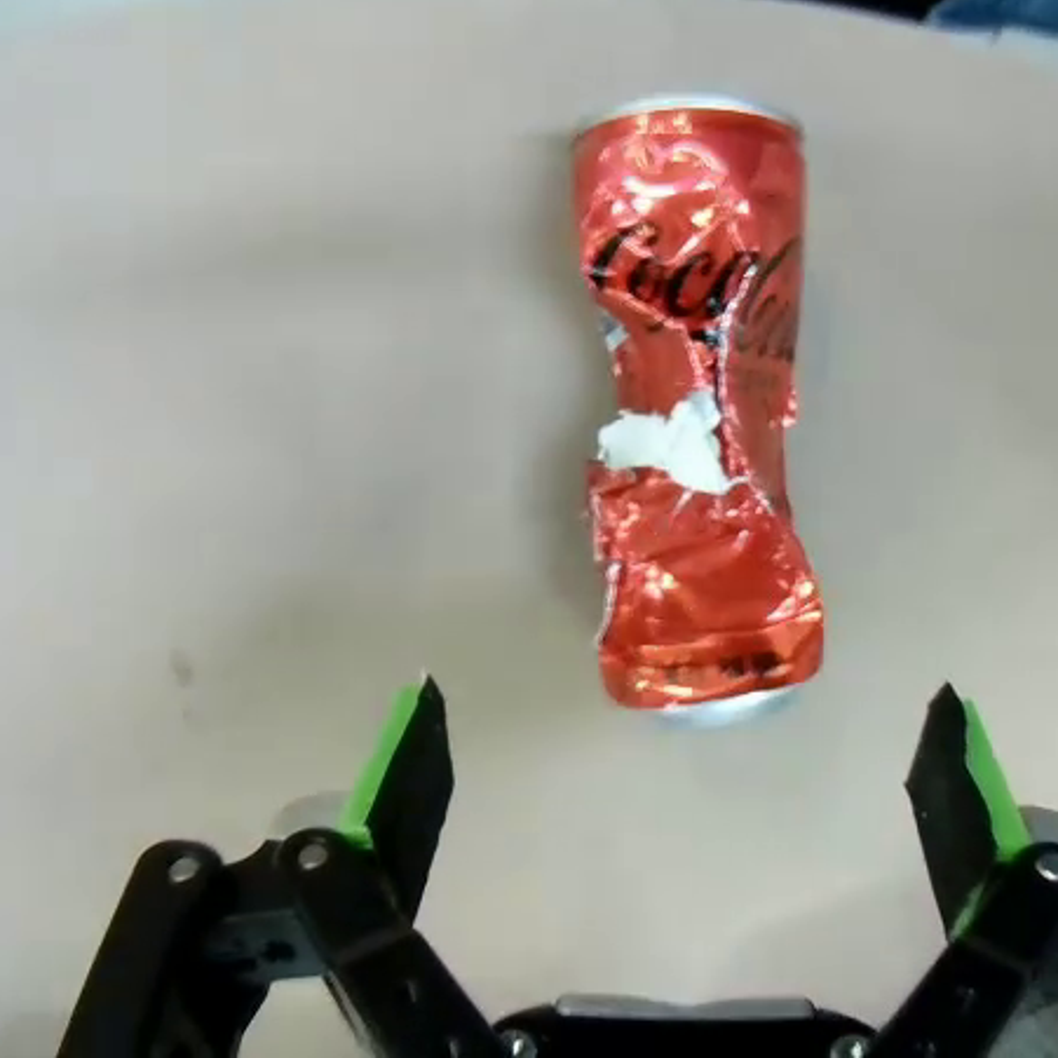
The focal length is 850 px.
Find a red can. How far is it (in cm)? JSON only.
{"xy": [693, 414], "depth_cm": 16.4}
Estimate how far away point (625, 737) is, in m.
0.223
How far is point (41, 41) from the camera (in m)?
0.156
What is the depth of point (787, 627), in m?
0.173
